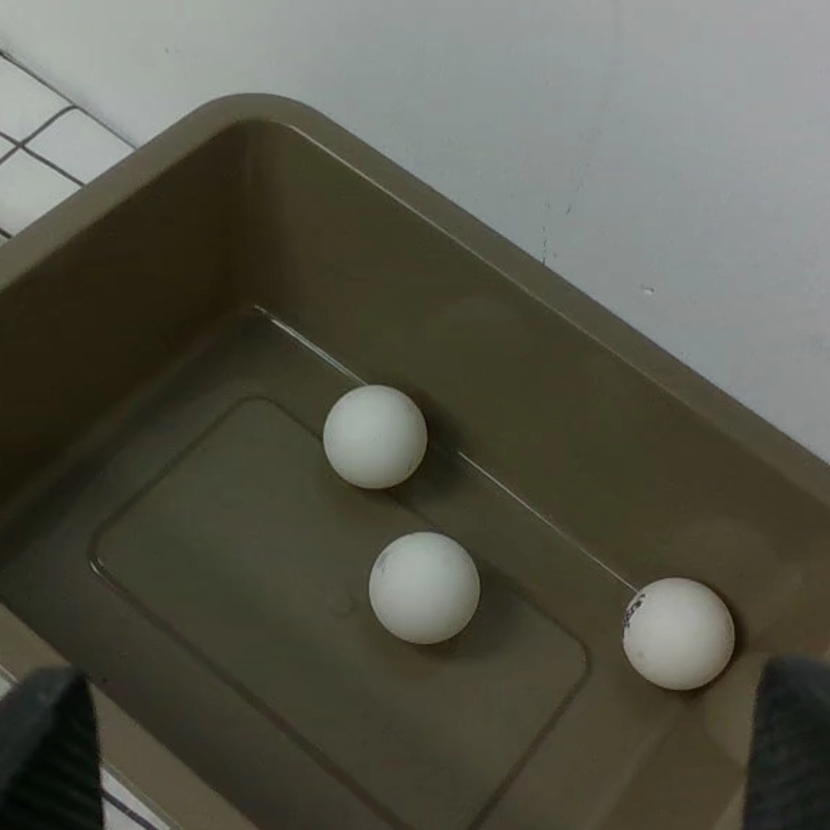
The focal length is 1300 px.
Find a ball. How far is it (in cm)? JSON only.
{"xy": [424, 574], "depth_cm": 46.3}
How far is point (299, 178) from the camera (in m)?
0.50
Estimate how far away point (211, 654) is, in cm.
47.2
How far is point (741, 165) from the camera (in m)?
0.39
